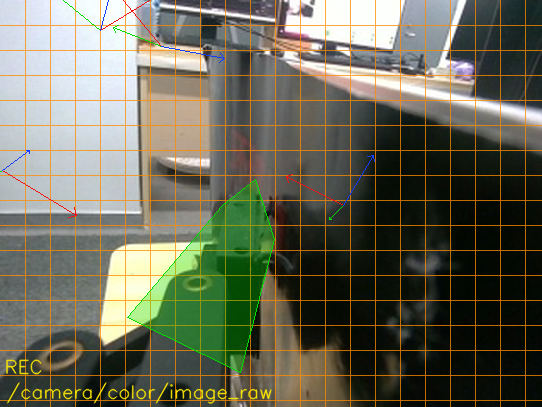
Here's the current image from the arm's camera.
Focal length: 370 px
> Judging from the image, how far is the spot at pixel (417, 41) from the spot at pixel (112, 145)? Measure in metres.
Around 4.27 meters, point to point.
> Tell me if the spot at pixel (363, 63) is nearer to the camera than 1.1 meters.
no
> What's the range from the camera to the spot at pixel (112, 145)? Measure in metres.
It's roughly 1.41 meters from the lens.
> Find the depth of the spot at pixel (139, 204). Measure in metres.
It's roughly 1.56 meters from the lens.
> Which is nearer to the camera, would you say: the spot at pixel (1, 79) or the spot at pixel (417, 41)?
The spot at pixel (1, 79) is in front.
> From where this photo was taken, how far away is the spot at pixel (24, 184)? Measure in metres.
Roughly 1.39 meters.
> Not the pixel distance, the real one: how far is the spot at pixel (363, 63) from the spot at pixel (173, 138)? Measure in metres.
That's roughly 0.98 meters.
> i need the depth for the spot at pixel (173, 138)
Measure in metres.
1.49 meters or so.
